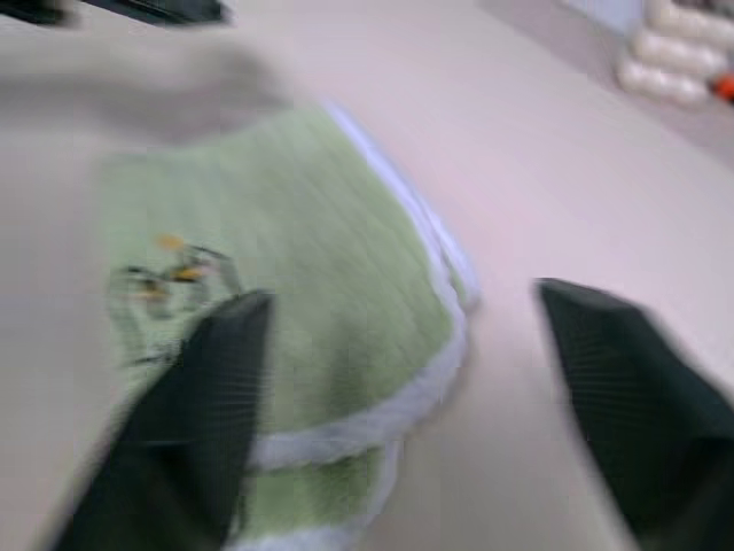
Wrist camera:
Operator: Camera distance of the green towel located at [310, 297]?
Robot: 17.8 centimetres.
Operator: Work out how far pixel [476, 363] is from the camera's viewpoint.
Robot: 16.1 centimetres.
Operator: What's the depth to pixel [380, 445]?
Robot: 13.8 centimetres.
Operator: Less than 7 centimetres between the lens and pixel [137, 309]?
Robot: Nope.
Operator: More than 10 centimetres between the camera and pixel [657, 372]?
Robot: Nope.
